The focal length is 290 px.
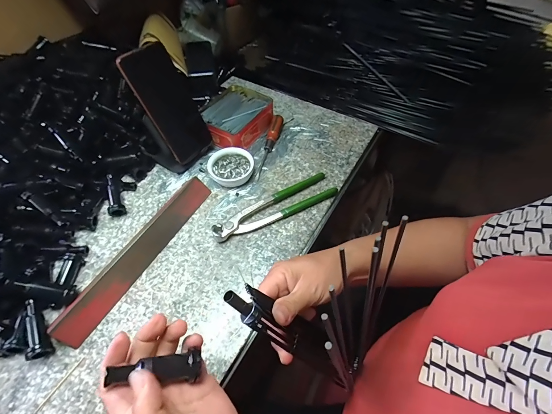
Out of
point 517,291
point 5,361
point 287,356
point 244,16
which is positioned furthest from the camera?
point 244,16

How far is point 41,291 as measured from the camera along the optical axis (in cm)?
33.7

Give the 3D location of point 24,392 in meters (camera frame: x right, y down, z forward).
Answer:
(-0.268, 0.198, 0.304)

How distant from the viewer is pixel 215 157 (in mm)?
477

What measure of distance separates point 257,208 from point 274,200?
1.16 inches

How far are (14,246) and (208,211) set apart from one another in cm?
24.4

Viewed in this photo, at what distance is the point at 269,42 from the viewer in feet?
2.571

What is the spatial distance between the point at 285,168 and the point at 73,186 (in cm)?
33.0

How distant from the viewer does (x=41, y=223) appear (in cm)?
41.6

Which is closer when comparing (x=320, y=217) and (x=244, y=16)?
(x=320, y=217)

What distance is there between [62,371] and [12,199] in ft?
0.820

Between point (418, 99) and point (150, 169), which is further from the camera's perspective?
point (418, 99)

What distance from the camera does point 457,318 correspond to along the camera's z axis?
254 millimetres

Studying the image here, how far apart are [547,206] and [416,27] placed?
453 mm

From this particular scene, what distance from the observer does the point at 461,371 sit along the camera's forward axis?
0.744 feet

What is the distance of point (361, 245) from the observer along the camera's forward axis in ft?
1.130

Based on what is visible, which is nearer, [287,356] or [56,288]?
[287,356]

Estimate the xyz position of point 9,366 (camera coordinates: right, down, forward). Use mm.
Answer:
(-299, 179, 321)

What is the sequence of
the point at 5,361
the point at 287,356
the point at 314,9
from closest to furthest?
1. the point at 287,356
2. the point at 5,361
3. the point at 314,9

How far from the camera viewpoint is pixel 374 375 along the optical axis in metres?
0.345

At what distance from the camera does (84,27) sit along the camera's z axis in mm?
559

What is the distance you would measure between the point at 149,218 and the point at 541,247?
46.1cm

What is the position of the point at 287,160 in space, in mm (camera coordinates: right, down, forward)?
(21, -82, 504)
